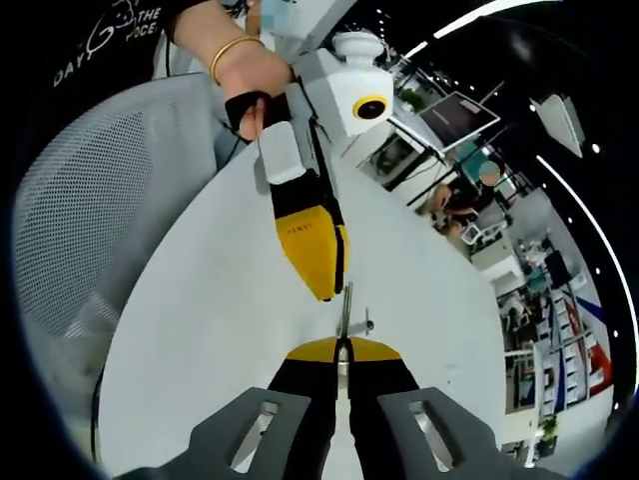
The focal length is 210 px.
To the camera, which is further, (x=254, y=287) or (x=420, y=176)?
(x=420, y=176)

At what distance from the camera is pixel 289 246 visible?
4.39 inches

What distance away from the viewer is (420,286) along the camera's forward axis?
1.471 ft

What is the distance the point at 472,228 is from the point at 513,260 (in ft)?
4.475

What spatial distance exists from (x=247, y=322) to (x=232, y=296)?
0.115 ft

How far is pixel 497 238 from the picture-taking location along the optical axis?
8.895ft

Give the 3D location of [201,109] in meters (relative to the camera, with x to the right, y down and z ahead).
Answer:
(-0.186, -0.189, 0.209)

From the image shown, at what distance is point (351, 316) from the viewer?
306 mm

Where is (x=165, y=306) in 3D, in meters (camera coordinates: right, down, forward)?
(-0.183, 0.068, 0.169)

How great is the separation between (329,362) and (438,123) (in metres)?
0.812

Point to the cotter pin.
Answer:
(345,305)

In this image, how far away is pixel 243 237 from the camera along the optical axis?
26.9cm

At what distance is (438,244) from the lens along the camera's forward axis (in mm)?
624

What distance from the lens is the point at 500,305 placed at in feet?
9.705

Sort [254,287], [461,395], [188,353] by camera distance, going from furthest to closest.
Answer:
[461,395]
[254,287]
[188,353]

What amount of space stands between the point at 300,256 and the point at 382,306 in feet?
0.921

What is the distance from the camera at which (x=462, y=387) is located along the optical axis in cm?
36.6

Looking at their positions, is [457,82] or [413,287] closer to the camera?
[413,287]
